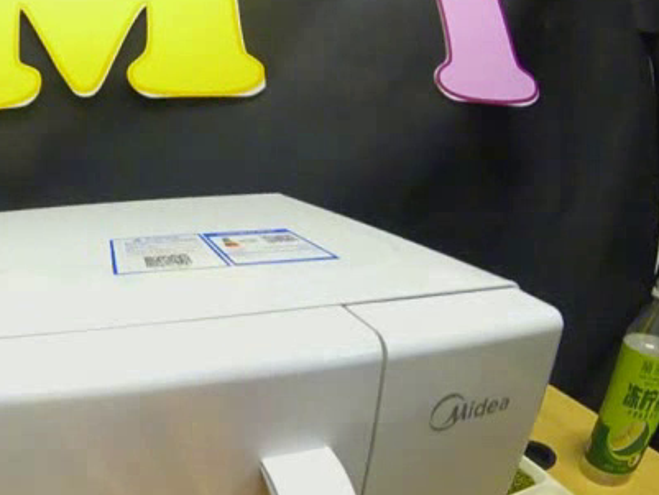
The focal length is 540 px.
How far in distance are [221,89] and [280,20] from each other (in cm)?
12.5

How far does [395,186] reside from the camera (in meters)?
0.645

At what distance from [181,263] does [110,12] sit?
0.453 metres

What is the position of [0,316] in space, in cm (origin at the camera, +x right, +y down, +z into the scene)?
(-8.8, 2.0, 12.0)

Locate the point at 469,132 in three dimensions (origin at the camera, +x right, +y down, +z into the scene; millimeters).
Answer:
(189, -173, 666)

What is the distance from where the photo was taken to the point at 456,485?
0.503 ft

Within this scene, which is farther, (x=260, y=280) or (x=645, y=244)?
(x=645, y=244)

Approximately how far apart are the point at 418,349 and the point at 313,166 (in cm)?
49.0

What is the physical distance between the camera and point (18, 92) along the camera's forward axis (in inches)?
17.41

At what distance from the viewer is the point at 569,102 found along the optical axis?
27.54 inches

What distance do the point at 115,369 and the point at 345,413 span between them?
0.189 feet

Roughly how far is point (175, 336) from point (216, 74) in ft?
1.609

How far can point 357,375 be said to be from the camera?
0.122m

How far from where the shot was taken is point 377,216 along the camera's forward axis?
64.2 cm

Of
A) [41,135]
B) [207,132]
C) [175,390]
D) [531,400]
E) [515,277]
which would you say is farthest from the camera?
[515,277]

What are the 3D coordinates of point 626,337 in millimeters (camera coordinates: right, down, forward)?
(250, 73, 379)

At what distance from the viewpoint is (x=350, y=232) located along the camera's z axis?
0.790 feet

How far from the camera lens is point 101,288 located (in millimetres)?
147

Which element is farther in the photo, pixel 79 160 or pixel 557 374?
pixel 557 374

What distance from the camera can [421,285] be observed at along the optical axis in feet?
0.544

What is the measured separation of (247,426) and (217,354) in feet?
0.070

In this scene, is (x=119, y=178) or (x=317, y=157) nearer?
(x=119, y=178)

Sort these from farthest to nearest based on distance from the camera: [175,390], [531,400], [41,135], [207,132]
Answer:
1. [207,132]
2. [41,135]
3. [531,400]
4. [175,390]
